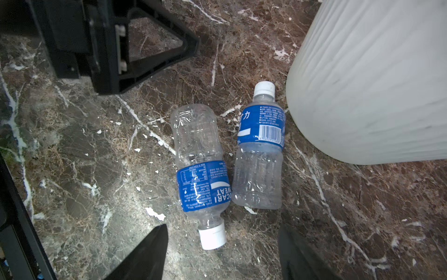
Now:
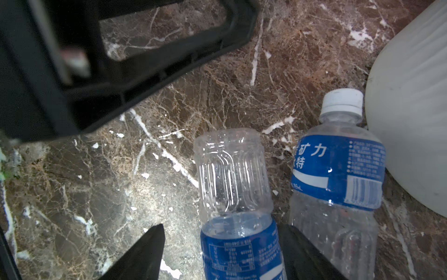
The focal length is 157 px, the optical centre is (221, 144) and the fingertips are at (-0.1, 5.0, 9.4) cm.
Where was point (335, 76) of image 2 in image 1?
[267, 78]
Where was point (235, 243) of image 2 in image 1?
[195, 166]
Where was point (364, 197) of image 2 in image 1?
[268, 135]
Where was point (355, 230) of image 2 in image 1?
[265, 156]
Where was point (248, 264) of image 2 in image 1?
[203, 177]
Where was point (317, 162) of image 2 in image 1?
[246, 121]
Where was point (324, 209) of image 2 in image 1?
[249, 147]
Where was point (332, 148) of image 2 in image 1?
[252, 112]
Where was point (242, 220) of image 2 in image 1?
[202, 159]
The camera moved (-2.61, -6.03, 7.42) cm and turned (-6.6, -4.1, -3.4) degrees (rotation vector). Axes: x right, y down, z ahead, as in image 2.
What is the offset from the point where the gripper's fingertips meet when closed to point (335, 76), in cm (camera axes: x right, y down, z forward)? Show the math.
Match in image 1: (267, 78)
Lens distortion: small
Corrected for the turn = (267, 78) rotated by (6.6, 4.1, 3.4) degrees = (287, 57)
Shift in x = 287 − 335 = -48 px
Pixels from centre = 287 − 221 = 66 px
Depth = (focal length × move right − pixels from centre × move ahead) ÷ shift = (157 × (-2.61) − 66 × 7.42) ÷ (-48) = (-409.77 − 489.72) ÷ (-48) = -899.49 ÷ (-48) = 18.7 cm
Right of the camera ≈ 13.6 cm
Down from the camera ≈ -7.6 cm
Offset = (right, down, depth) − fingertips = (13.6, -7.6, 18.7) − (-0.1, 5.0, 9.4) = (13.7, -12.6, 9.3) cm
If I closed now, would that point be between the fingertips? no
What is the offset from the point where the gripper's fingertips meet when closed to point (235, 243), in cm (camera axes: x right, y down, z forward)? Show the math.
Match in image 1: (195, 166)
Lens distortion: small
Corrected for the turn = (195, 166) rotated by (6.6, 4.1, 3.4) degrees = (206, 146)
Shift in y = 146 − 243 = -97 px
Pixels from centre = 146 − 144 = 2 px
Depth = (focal length × move down − pixels from centre × move ahead) ÷ shift = (157 × (-6.03) − 2 × 7.42) ÷ (-97) = (-946.71 − 14.84) ÷ (-97) = -961.55 ÷ (-97) = 9.9 cm
Right of the camera ≈ 0.9 cm
Down from the camera ≈ 5.9 cm
Offset = (right, down, depth) − fingertips = (0.9, 5.9, 9.9) − (-0.1, 5.0, 9.4) = (1.0, 0.9, 0.5) cm
If I closed now, would that point be between the fingertips? yes
